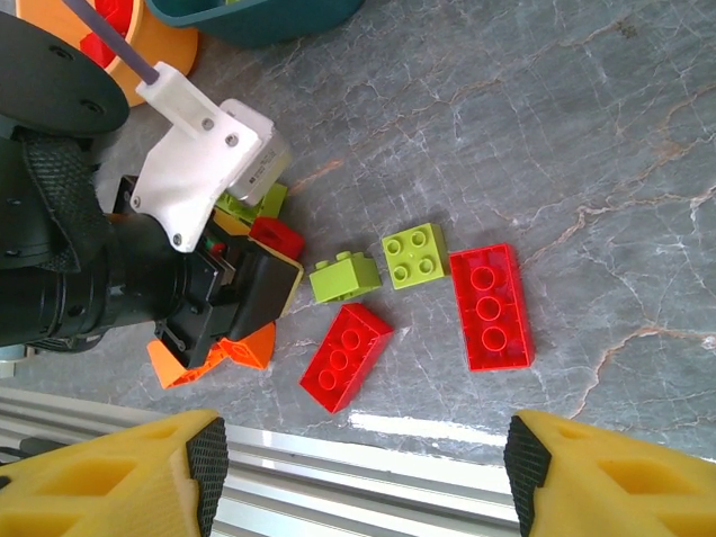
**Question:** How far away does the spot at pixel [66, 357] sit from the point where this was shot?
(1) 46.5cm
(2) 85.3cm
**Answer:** 1

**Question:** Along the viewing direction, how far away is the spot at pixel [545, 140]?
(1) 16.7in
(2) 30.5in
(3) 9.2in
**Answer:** 3

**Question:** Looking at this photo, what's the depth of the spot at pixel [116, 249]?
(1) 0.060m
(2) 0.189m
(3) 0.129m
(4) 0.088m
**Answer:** 2

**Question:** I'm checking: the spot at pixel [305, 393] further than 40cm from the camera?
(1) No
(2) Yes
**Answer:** 1

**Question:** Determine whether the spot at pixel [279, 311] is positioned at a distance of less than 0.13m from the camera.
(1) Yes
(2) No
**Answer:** 2

